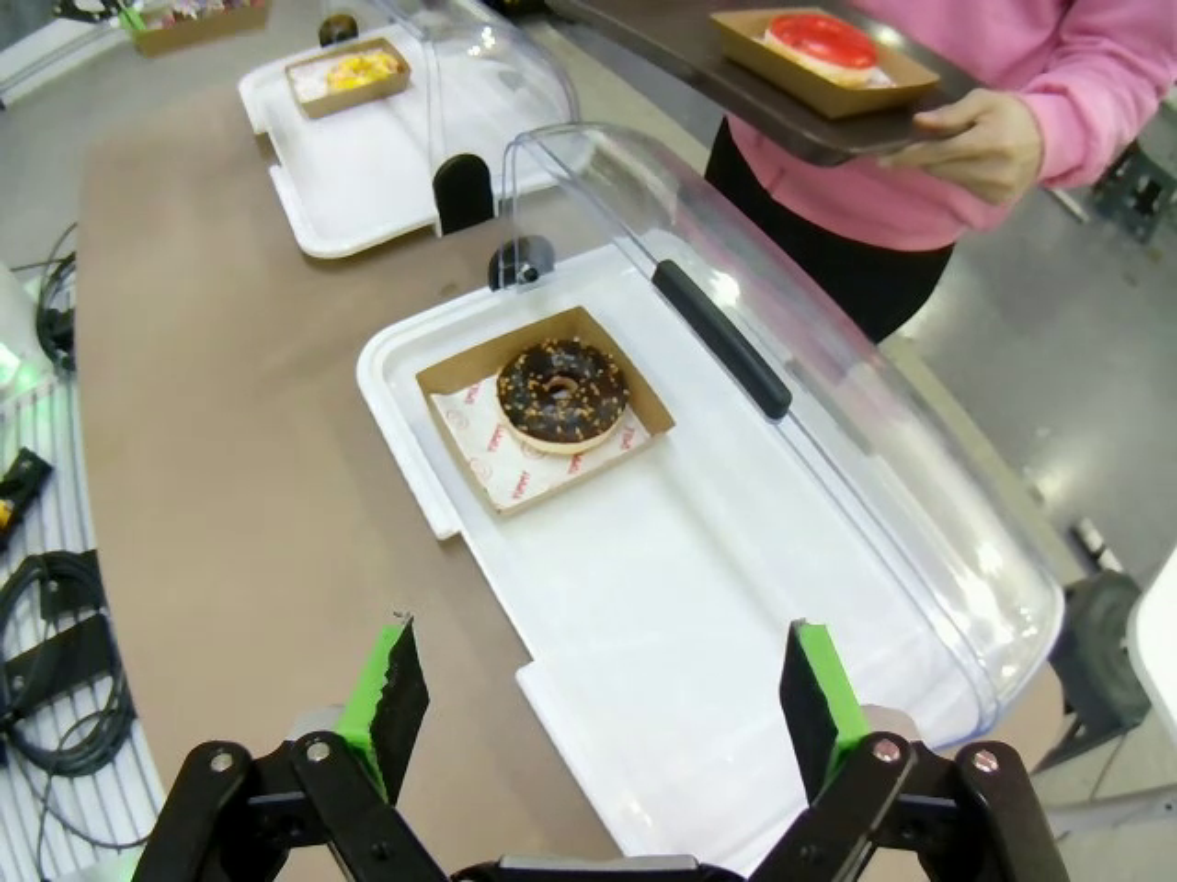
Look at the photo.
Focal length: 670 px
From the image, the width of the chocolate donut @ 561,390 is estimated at 4 in.
